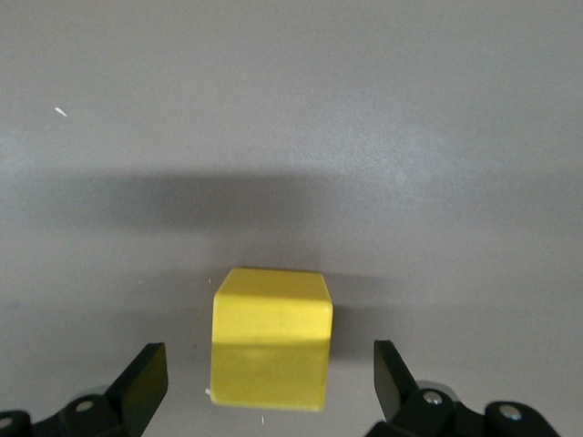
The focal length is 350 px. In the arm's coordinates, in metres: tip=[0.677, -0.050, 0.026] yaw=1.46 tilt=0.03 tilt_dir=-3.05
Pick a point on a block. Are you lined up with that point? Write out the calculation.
Block: pixel (271, 341)
Going straight down, the gripper lands at: (270, 348)
Gap right in the picture ≈ 0.001 m
Gap up in the picture ≈ 0.010 m
Picture right, in the arm's axes = (cos(yaw), sin(yaw)) = (cos(1.46), sin(1.46)) = (0.111, 0.994)
Picture up, in the arm's axes = (-sin(yaw), cos(yaw)) = (-0.994, 0.111)
Move = gap right · picture right + gap up · picture up = 0.001 · (0.111, 0.994) + 0.010 · (-0.994, 0.111) = (-0.010, 0.002) m
Target = tip + move = (0.677, -0.050) + (-0.010, 0.002) = (0.667, -0.048) m
Distance to move = √((-0.010)² + 0.002²) = 0.010 m
Lined up (within 0.02 m)? 0.010 < 0.02, so yes
